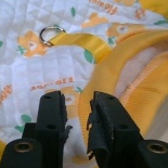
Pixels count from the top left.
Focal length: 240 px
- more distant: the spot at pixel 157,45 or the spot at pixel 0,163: the spot at pixel 157,45
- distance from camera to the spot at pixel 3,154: 66 millimetres
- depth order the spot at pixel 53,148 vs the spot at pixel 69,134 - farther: the spot at pixel 69,134
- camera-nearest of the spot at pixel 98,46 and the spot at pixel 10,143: the spot at pixel 10,143
